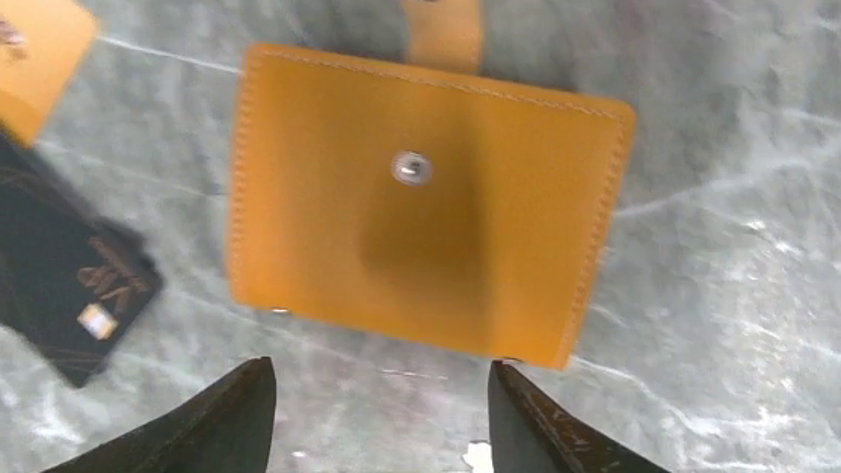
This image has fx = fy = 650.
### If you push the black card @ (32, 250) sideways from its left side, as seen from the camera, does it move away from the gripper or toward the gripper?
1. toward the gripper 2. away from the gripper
1

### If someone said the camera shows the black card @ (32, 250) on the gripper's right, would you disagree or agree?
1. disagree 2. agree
1

